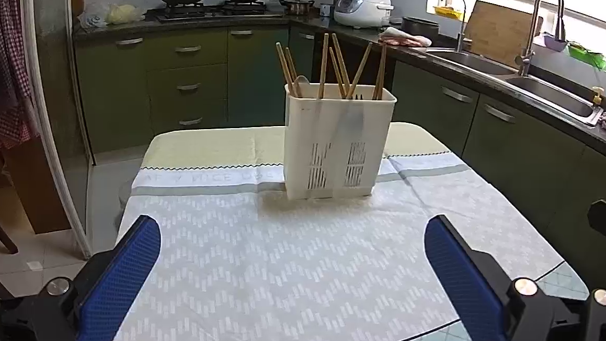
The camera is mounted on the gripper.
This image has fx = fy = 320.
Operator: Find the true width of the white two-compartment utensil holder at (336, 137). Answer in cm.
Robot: 14.0 centimeters
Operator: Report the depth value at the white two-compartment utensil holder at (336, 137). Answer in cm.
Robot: 42.1 centimeters
